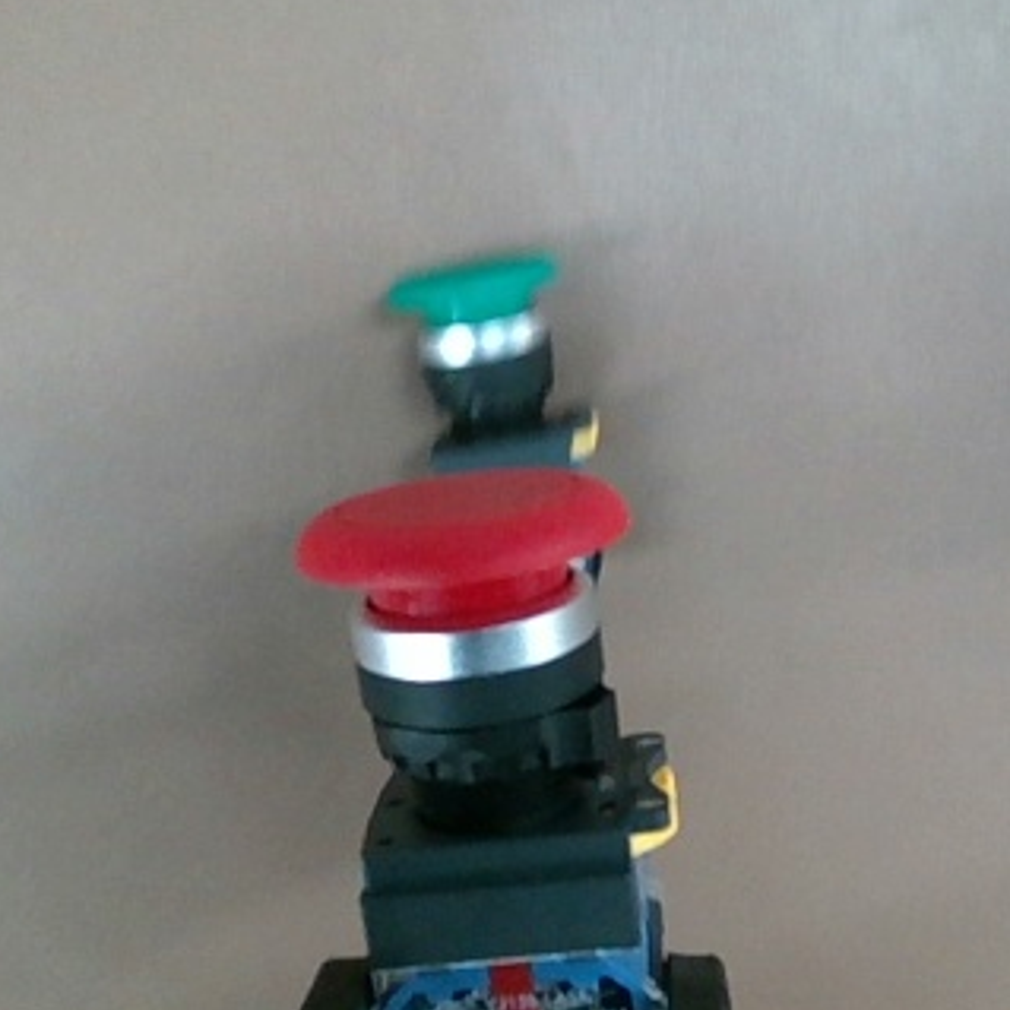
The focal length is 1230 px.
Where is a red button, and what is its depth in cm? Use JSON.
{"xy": [448, 552], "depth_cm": 14.1}
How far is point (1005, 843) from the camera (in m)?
0.337
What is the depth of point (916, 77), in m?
0.279
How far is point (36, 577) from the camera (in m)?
0.312
